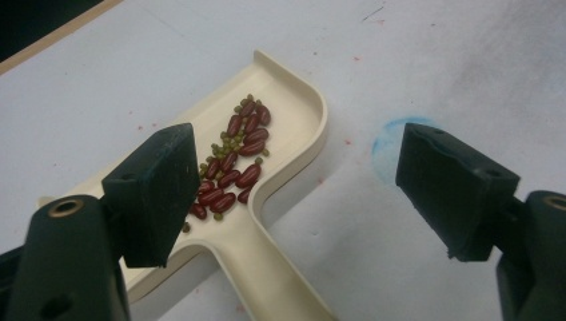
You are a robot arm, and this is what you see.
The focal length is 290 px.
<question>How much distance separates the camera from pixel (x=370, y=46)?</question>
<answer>0.208 m</answer>
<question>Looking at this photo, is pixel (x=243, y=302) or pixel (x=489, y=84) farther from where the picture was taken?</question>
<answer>Pixel (x=489, y=84)</answer>
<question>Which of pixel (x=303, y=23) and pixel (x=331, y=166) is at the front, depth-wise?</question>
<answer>Pixel (x=331, y=166)</answer>
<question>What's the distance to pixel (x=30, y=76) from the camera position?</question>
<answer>0.309 m</answer>
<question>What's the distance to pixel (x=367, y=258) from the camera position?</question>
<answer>0.133 m</answer>
